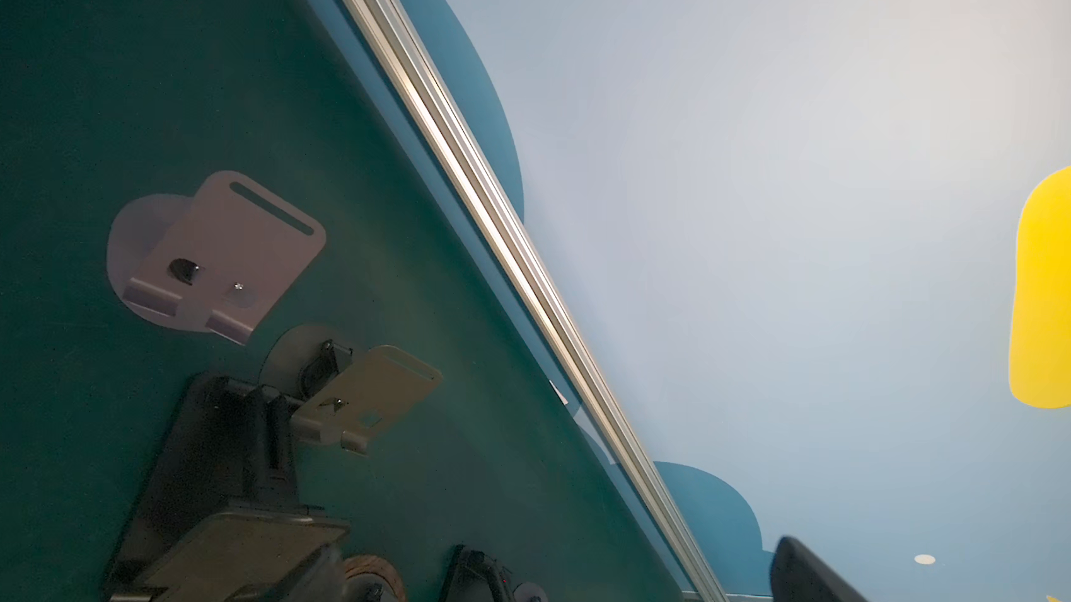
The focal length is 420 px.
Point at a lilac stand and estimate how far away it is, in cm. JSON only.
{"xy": [224, 245], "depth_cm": 21.9}
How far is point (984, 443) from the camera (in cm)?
46.8
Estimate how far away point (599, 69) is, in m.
0.362
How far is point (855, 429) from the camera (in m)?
0.507
